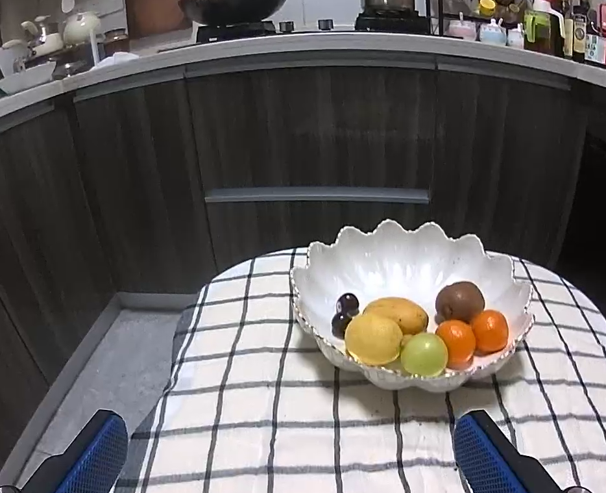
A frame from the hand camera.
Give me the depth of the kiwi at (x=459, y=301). ~431 millimeters
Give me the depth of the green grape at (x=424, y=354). ~371 millimeters
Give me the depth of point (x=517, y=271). ~562 millimeters
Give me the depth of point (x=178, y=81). ~897 millimeters
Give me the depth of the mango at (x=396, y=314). ~433 millimeters
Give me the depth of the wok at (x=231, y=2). ~944 millimeters
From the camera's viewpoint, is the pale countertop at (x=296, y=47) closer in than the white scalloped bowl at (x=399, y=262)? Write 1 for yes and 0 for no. 0
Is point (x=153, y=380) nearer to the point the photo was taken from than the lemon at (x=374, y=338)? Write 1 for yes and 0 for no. 0
